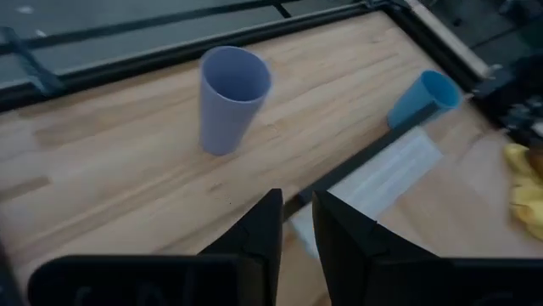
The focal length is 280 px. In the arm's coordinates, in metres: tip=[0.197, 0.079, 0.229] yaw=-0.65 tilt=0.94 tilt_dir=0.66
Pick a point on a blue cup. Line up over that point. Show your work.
Blue cup: pixel (234, 72)
Spot straight below the gripper: (209, 279)
Offset right in the picture ~ -0.012 m, after correcting for the viewing angle (in raw pixels, the point is right of the landing spot)
Offset up in the picture ~ 0.211 m
Picture right, in the arm's axes = (cos(yaw), sin(yaw)) = (cos(-0.65), sin(-0.65)) = (0.796, -0.605)
Picture up, in the arm's axes = (-sin(yaw), cos(yaw)) = (0.605, 0.796)
Move = offset right * picture right + offset up * picture up = -0.012 * (0.796, -0.605) + 0.211 * (0.605, 0.796) = (0.118, 0.175) m
Goal = tip + move = (0.197, 0.079) + (0.118, 0.175) = (0.315, 0.254) m
Length of the move = sqrt(0.118**2 + 0.175**2) = 0.211 m
Already lined up (within 0.02 m)? 0.211 >= 0.02, so no
